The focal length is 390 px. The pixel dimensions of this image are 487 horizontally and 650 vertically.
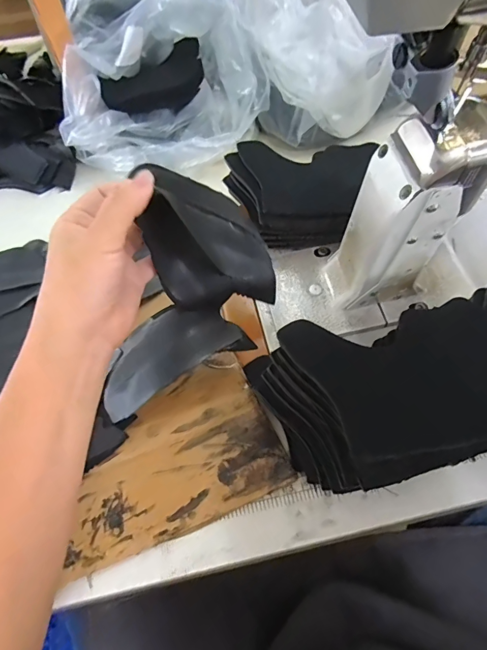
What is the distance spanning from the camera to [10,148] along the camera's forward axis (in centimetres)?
53.6

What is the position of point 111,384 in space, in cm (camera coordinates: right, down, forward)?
(-11.3, 5.1, 33.1)

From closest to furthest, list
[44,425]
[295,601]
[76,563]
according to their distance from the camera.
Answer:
[44,425]
[76,563]
[295,601]

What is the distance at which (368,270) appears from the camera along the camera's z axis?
320mm

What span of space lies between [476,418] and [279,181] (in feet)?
0.88

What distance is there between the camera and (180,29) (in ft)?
1.51

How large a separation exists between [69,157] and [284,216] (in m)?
0.37

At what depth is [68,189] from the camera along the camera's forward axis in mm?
532

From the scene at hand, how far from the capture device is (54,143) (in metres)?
0.56

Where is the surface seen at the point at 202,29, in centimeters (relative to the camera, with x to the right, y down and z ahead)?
(-5.1, -36.3, 47.7)

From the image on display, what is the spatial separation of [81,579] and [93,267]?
22.8 cm

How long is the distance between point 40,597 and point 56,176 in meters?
0.50

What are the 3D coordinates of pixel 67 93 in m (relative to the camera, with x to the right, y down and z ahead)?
(-0.219, -0.288, 0.484)

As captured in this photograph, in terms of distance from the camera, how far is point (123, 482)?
1.010ft

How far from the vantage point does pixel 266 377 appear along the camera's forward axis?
30.1 centimetres

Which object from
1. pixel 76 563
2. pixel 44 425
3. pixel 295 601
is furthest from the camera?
pixel 295 601

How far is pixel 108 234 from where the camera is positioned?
220 millimetres

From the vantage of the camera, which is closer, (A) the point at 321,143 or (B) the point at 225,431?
(B) the point at 225,431

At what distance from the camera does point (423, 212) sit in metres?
0.26

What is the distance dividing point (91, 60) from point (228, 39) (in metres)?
0.17

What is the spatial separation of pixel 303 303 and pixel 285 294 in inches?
0.83

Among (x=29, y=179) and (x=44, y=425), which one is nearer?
(x=44, y=425)
